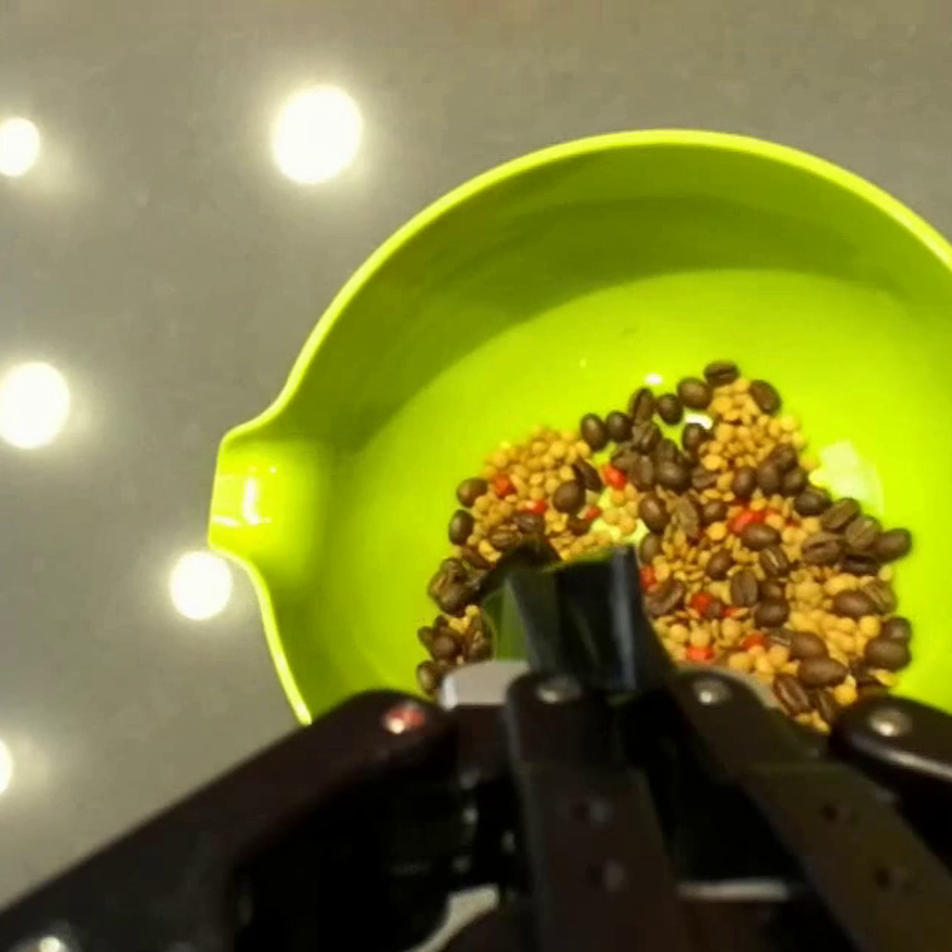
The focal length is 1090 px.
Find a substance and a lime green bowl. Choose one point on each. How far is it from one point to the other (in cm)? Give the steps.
Substance: at (770, 603), depth ≈ 30.0 cm
Lime green bowl: at (657, 250), depth ≈ 30.8 cm
Gap across the image ≈ 10.4 cm
Depth gap = 30.8 - 30.0 = 0.8 cm
Total distance = √(gap across the image² + depth gap²) = √(10.4² + 0.8²) = 10.4 cm
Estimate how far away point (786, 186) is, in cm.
25.9
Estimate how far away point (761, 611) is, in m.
0.300
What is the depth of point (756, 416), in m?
0.319
